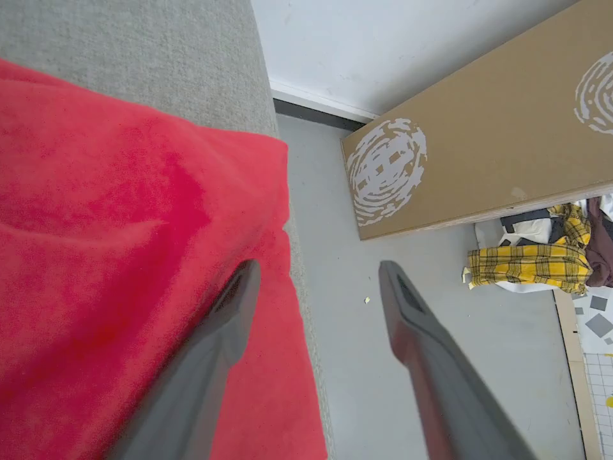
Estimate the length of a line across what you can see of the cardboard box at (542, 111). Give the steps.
Physical size ~ 25.3 cm
Opposite edges: (525, 32), (563, 201)
Size in pixels = sqrt((563 - 525)**2 + (201 - 32)**2) = 173 px
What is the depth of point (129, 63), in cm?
13.4
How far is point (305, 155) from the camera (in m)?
0.660
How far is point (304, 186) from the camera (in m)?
0.641
